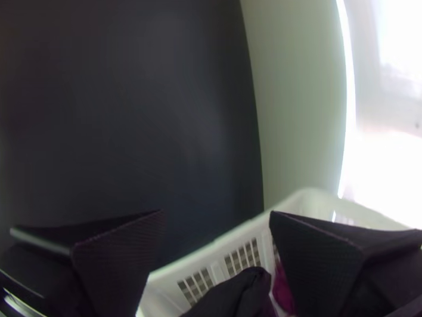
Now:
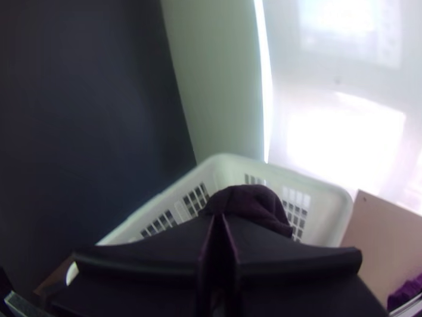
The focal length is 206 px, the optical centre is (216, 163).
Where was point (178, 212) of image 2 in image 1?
[263, 243]
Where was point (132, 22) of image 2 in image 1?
[217, 45]
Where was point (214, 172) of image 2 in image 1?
[301, 205]
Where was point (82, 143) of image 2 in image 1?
[157, 157]
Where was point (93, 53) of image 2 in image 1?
[179, 69]
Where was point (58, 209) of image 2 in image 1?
[117, 217]
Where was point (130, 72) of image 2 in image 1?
[213, 95]
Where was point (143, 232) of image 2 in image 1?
[226, 257]
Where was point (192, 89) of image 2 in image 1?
[272, 121]
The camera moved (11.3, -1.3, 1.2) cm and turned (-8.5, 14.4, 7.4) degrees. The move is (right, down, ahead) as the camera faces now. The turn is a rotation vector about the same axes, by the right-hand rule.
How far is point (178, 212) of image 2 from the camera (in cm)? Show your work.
Same point in image 1: (263, 243)
Lens distortion: too large to triangulate
Depth by eye ≈ 53.8 cm
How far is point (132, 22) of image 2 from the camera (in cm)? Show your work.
Same point in image 1: (217, 45)
Lens distortion: too large to triangulate
Depth by eye ≈ 73.9 cm
